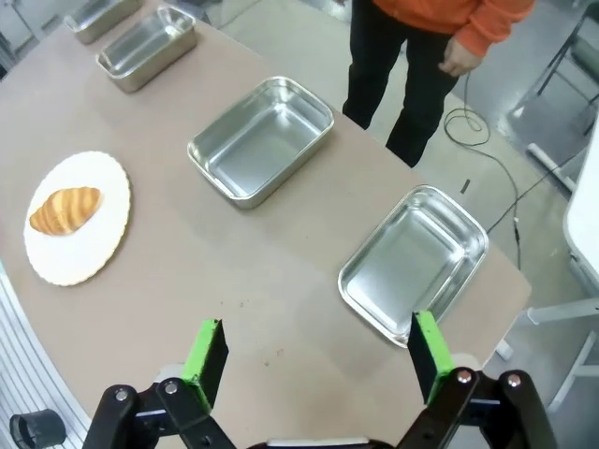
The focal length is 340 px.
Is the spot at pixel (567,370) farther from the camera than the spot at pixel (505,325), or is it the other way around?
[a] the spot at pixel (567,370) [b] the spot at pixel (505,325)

[a]

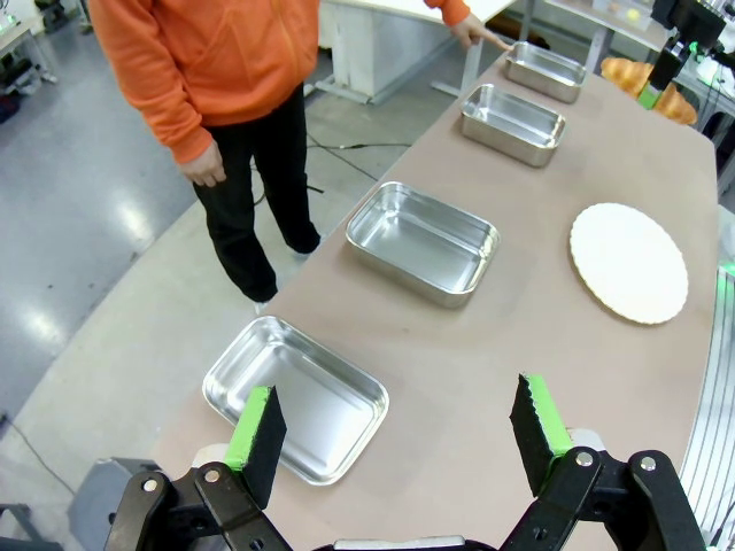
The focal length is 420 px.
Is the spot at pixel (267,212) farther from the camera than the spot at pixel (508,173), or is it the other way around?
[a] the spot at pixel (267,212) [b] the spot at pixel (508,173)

[a]

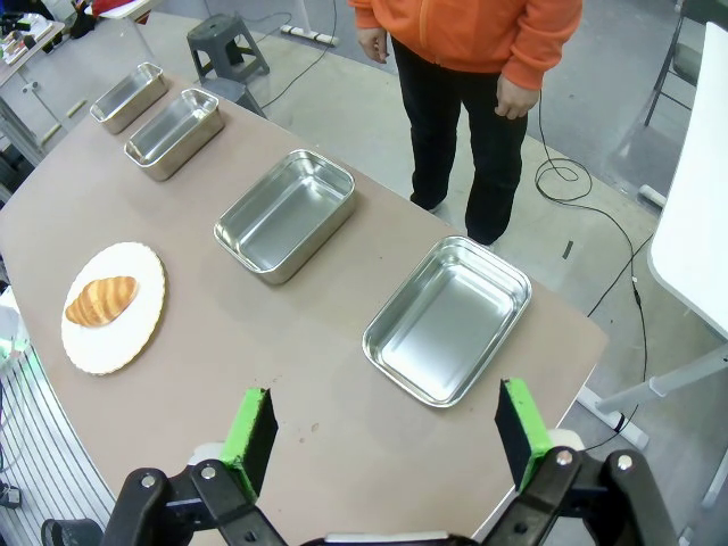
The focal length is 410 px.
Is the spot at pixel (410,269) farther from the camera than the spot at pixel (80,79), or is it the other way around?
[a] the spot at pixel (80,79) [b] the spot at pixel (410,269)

[a]

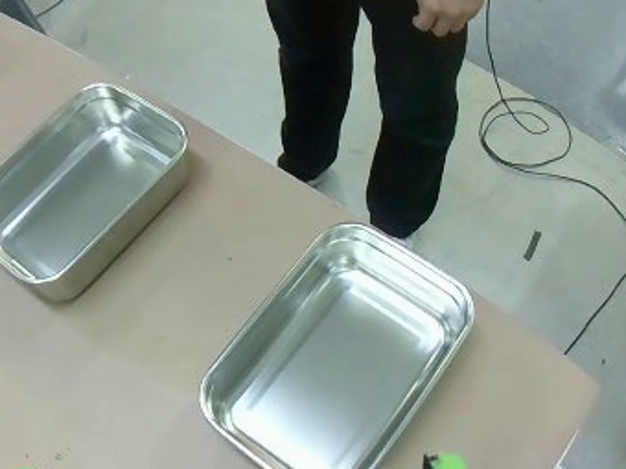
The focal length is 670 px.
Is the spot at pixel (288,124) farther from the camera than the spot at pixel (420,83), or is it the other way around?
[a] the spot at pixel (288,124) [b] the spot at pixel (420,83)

[a]

